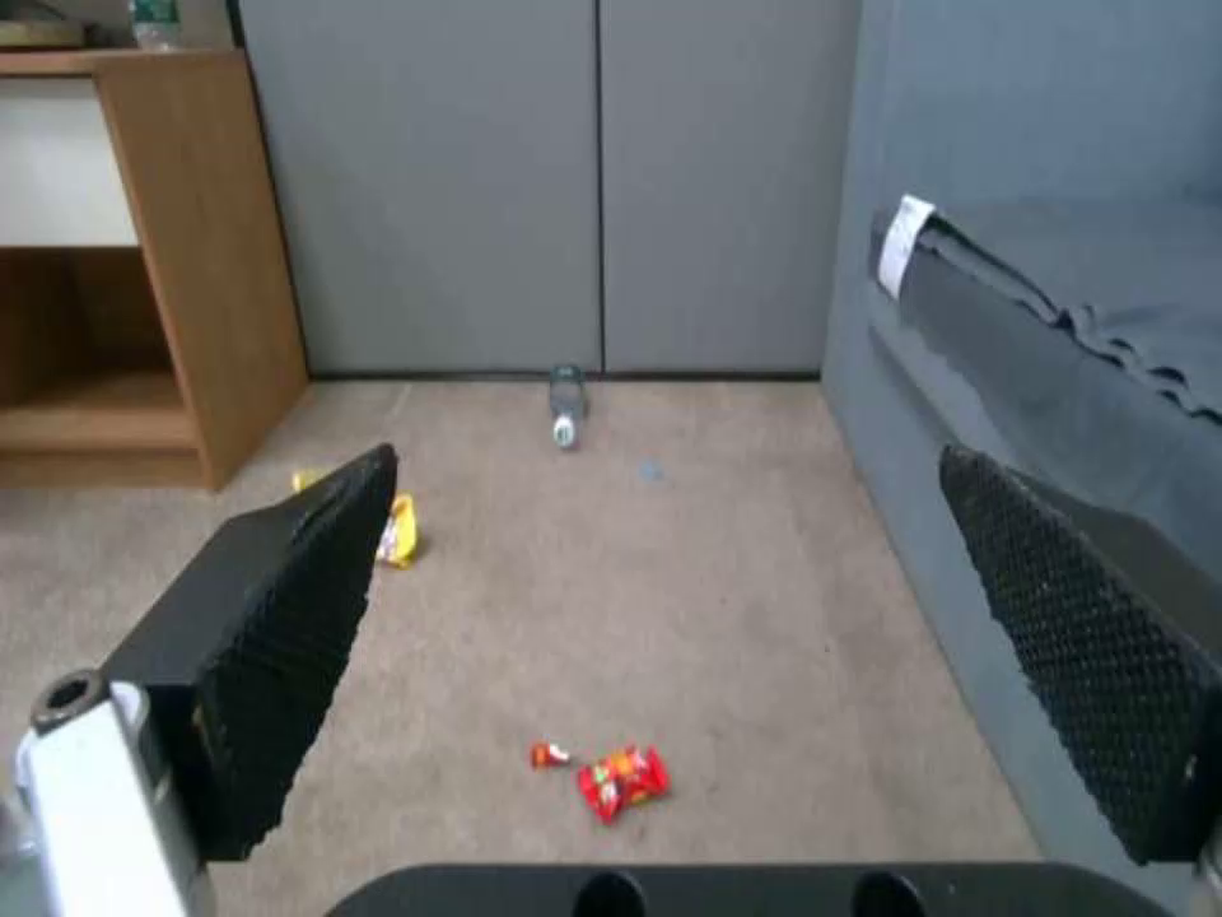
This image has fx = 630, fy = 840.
| the red wrapper at 630,774 overall length (inches) | 2.9 |
